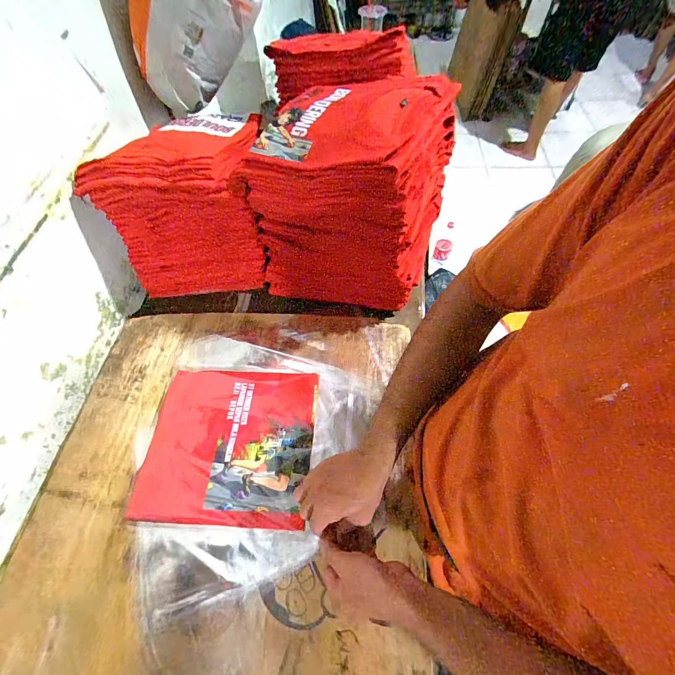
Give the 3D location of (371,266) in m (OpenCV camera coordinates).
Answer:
(0.058, -0.120, 0.553)

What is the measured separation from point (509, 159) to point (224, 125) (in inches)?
91.57

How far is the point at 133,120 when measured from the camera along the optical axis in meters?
0.683

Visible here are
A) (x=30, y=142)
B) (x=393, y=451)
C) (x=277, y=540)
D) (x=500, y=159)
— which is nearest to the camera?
(x=393, y=451)

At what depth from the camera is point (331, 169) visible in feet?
1.468

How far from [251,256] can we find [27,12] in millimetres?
468

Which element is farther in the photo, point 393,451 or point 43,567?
point 43,567

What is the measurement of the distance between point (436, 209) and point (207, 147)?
18.95 inches

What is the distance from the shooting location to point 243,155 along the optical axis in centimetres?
51.9

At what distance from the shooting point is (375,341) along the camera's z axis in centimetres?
63.2

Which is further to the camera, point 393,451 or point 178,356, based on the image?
point 178,356

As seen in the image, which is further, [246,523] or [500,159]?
[500,159]

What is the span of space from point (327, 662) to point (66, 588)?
1.206ft

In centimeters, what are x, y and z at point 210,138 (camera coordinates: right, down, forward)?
(-25.4, -39.7, 64.6)

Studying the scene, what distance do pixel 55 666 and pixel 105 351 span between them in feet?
1.547

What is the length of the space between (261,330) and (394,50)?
571 millimetres

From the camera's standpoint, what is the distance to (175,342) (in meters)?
0.659

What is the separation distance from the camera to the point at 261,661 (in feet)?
1.311

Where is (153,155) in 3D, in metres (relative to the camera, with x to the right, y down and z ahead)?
(-0.300, -0.296, 0.528)

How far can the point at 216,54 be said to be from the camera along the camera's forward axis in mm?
682

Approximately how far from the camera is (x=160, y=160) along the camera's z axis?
1.719 feet

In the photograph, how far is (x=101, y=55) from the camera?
61.5cm

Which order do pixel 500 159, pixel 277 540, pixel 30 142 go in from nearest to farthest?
pixel 277 540, pixel 30 142, pixel 500 159
